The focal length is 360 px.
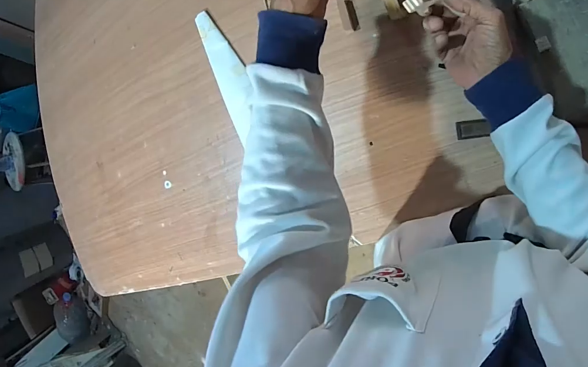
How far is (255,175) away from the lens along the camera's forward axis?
1.146ft

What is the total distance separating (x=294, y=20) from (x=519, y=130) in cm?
24.1

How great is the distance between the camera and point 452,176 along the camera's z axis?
1.654 ft

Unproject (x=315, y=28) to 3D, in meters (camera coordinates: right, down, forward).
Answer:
(0.015, -0.153, 0.336)

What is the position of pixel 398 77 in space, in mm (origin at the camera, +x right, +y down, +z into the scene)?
(151, -158, 504)

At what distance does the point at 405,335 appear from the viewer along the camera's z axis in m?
0.227

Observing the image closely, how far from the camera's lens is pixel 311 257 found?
33.5 centimetres

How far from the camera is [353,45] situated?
52.3cm

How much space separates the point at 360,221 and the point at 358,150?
11.4 cm

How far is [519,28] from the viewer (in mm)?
402

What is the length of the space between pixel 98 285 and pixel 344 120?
2.685 feet

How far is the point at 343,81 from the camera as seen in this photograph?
0.538 meters

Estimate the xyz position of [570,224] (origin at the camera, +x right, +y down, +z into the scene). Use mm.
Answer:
(255, 43, 264)

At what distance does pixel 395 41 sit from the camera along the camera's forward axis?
0.496m

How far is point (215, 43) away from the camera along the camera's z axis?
1.965 feet
